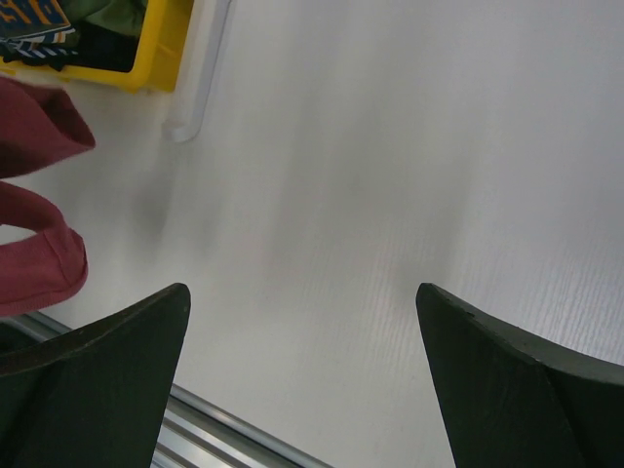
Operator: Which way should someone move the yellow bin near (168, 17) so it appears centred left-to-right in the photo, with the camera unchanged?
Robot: right
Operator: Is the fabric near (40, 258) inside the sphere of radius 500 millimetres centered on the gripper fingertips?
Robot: yes
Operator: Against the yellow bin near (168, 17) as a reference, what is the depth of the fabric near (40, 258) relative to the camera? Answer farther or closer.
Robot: closer
